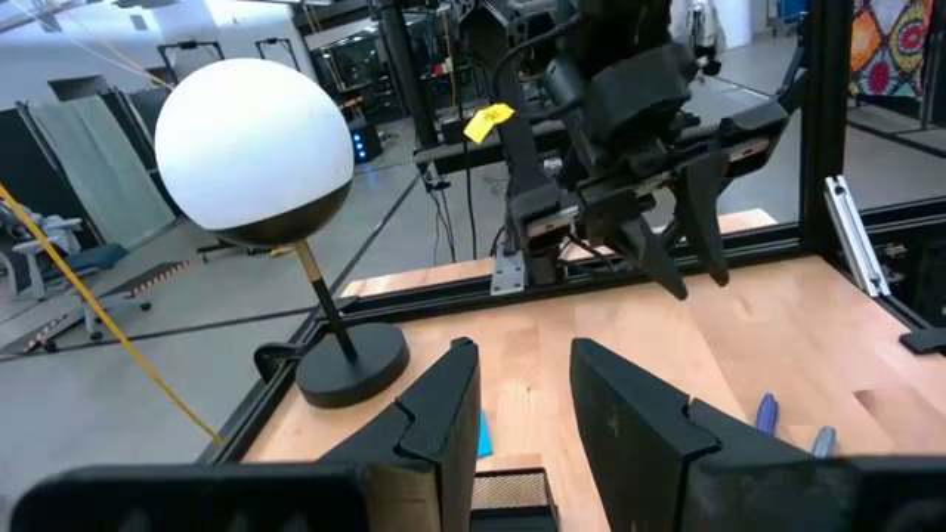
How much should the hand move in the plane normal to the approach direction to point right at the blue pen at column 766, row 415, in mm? Aligning the claw with the blue pen at column 766, row 415 in gripper coordinates takes 243 mm right and 206 mm down.
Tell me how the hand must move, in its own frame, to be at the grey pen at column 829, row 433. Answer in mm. The hand-frame displacement from the fingertips to the grey pen at column 829, row 433 is 281 mm right, 205 mm down and 226 mm forward.
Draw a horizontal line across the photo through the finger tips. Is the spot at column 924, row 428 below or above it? The spot at column 924, row 428 appears below the finger tips in the photo.
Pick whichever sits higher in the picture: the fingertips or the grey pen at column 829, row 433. In the picture, the fingertips appear higher than the grey pen at column 829, row 433.
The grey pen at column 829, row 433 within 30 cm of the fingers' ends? No.
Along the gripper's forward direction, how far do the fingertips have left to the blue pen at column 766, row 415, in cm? Ignoring sideways offset, the blue pen at column 766, row 415 is ahead of the fingertips along the gripper's pointing direction by 25.2 cm.
